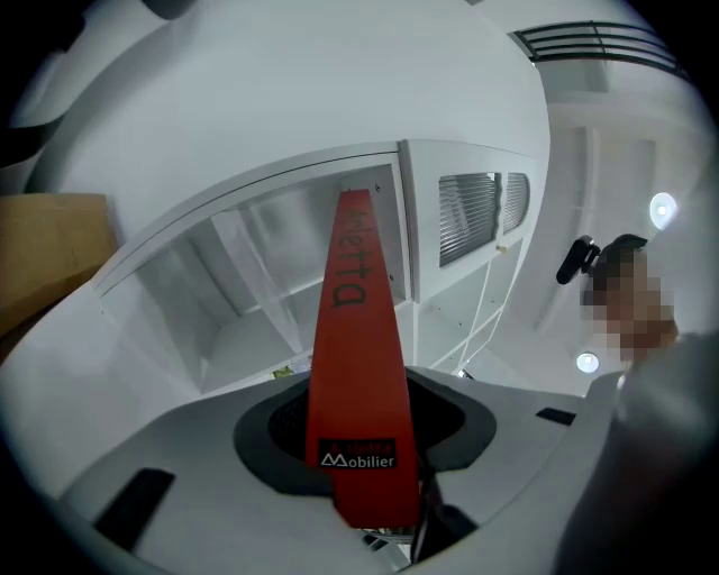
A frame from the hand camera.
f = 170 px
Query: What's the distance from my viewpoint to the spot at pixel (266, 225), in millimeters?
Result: Around 365 mm.
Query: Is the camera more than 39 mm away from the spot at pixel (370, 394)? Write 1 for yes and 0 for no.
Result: 1
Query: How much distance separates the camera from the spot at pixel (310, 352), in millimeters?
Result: Estimated at 288 mm.
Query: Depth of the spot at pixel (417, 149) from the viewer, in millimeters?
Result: It's about 191 mm away.
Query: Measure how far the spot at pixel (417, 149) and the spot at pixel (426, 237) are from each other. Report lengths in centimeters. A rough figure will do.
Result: It comes to 14 cm.
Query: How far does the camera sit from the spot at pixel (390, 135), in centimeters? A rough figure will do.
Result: The spot at pixel (390, 135) sits about 42 cm away.
